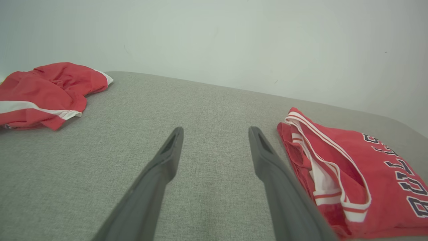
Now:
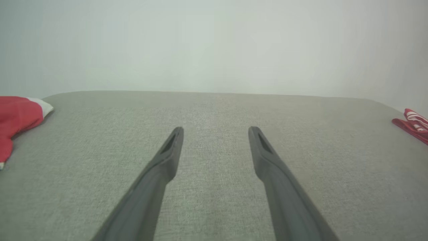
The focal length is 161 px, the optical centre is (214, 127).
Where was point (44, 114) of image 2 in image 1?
[108, 83]
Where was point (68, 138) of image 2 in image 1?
[129, 103]
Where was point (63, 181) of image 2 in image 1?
[130, 131]
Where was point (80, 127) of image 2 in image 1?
[137, 97]
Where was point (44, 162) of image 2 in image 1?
[113, 117]
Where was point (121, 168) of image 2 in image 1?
[172, 129]
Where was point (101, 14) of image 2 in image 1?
[155, 9]
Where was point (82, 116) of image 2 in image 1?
[137, 90]
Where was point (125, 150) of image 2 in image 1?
[175, 118]
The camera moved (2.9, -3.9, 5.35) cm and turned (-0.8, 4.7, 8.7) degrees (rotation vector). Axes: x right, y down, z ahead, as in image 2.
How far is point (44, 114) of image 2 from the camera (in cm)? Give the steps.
Match in image 1: (108, 83)
Lens distortion: too large to triangulate
Depth: about 26.6 cm
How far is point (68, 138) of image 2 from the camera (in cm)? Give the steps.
Match in image 1: (129, 103)
Lens distortion: too large to triangulate
Depth: about 23.1 cm
